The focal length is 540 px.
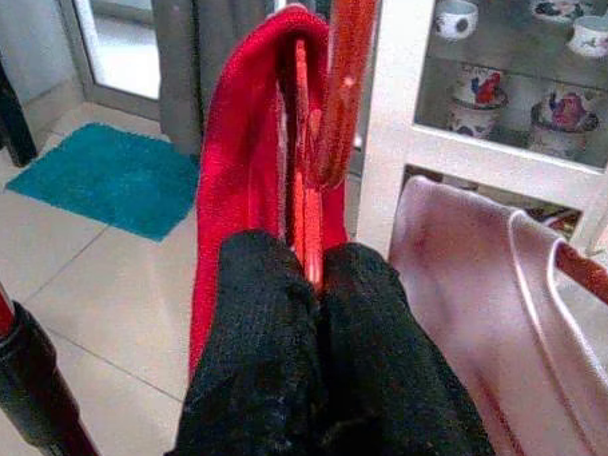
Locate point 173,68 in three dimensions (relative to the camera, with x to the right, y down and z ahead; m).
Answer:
(-0.271, -0.328, 1.089)

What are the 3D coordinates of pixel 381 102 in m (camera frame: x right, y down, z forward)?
(0.097, -0.159, 0.690)

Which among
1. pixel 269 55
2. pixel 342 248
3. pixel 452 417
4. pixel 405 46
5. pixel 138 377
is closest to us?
pixel 452 417

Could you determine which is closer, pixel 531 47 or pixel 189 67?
pixel 531 47

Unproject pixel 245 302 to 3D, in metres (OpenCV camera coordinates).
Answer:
(-0.008, 0.010, 0.070)

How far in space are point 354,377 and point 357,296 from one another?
0.044ft

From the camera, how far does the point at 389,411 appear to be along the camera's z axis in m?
0.062

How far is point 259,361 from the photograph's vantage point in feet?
0.203

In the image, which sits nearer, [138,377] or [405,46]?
[405,46]

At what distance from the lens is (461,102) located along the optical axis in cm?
73.5

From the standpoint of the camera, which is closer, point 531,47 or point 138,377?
point 531,47

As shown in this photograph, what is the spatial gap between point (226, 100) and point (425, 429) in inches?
3.88

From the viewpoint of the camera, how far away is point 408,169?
0.759 meters

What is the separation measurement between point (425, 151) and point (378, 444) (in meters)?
0.677

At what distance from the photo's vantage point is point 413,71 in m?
0.650

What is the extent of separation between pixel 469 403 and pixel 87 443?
260mm

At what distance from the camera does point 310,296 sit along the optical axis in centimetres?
7.6

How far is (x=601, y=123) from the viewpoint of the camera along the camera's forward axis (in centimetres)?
66.4

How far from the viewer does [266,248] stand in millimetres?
82

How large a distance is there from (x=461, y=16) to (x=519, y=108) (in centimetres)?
15.6

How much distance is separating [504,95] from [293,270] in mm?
724

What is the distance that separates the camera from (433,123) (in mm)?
728

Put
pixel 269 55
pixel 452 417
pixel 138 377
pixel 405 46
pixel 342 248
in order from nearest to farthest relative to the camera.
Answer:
pixel 452 417
pixel 342 248
pixel 269 55
pixel 405 46
pixel 138 377
